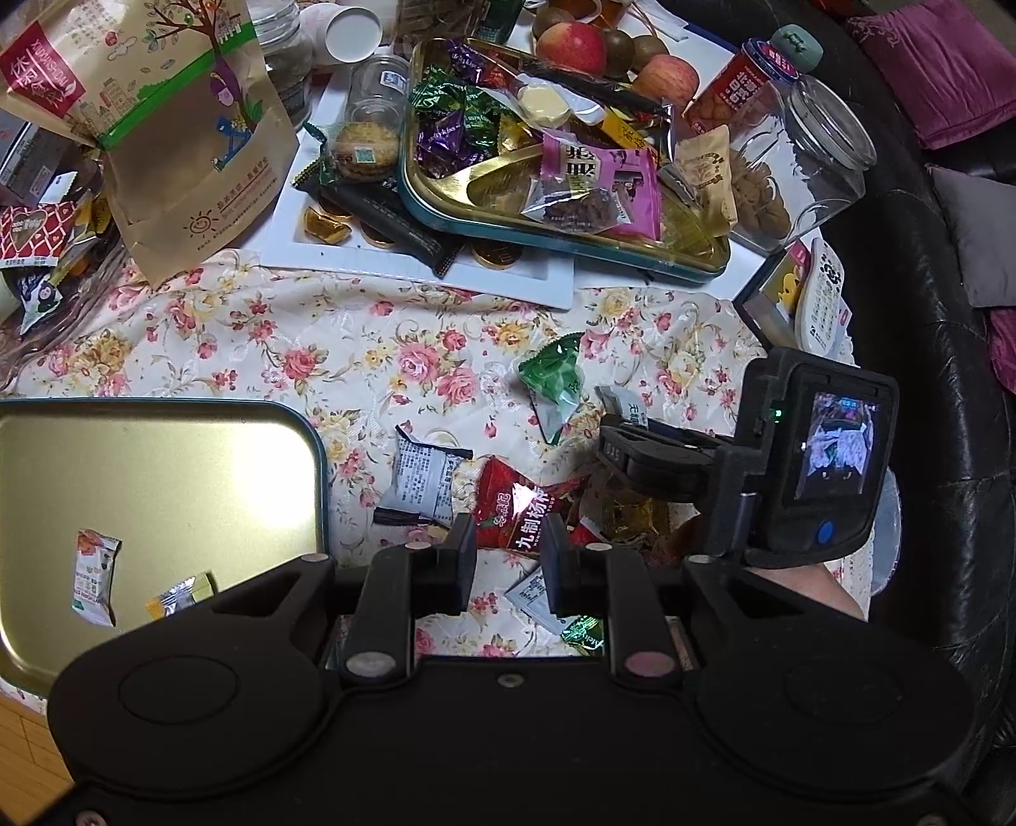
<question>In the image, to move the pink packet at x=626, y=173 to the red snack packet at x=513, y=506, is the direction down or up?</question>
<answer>Down.</answer>
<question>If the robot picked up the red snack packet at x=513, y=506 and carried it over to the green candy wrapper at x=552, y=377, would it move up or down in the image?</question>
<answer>Up.</answer>
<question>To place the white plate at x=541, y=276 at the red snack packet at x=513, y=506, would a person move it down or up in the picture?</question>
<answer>Down.</answer>
